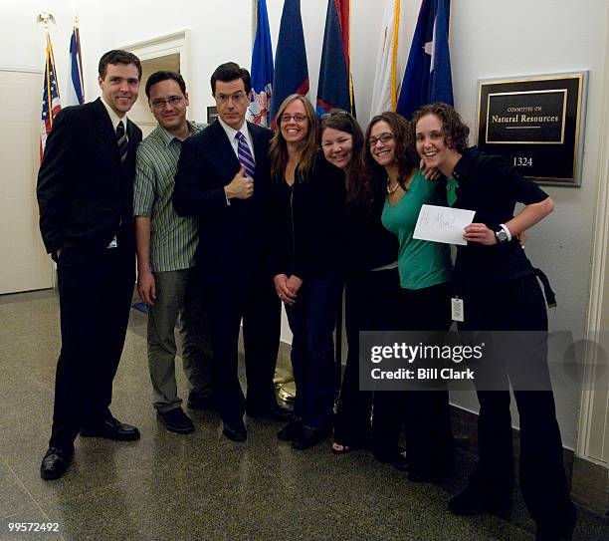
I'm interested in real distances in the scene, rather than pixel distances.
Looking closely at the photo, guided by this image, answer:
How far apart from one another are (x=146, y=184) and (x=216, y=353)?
78cm

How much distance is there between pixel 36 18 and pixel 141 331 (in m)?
3.02

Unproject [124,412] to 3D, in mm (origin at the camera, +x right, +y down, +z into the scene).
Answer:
(-878, 696, 3076)

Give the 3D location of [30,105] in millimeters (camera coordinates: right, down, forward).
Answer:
(-2395, -1443, 5496)

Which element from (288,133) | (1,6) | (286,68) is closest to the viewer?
(288,133)

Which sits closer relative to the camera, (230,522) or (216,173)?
(230,522)

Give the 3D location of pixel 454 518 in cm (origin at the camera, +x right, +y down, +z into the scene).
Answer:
(52, 86, 218)

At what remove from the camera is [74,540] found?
2.04m

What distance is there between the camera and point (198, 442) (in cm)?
275

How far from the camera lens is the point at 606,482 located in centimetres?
221

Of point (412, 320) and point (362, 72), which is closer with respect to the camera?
point (412, 320)

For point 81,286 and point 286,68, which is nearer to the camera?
point 81,286

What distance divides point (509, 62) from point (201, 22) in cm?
241

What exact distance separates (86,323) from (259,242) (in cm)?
78

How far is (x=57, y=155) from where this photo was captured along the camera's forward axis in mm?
2398

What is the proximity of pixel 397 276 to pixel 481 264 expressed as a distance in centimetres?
48

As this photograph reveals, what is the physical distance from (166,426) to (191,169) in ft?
3.90

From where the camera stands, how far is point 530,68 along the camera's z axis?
2.36 m

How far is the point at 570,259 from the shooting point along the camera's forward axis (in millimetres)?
2316

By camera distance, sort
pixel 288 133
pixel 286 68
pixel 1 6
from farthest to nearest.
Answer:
1. pixel 1 6
2. pixel 286 68
3. pixel 288 133

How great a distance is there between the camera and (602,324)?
85.1 inches

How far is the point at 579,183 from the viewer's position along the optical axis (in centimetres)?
225

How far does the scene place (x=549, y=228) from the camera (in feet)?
7.73
